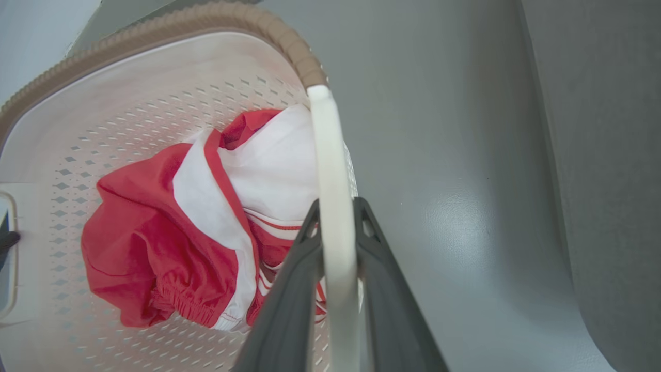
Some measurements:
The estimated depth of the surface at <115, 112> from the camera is 7 inches.
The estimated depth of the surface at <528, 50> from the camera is 8 inches.
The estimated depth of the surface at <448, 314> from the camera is 8 inches.
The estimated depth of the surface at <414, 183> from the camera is 8 inches.
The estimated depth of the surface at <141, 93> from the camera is 7 inches.
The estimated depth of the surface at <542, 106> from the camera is 8 inches.
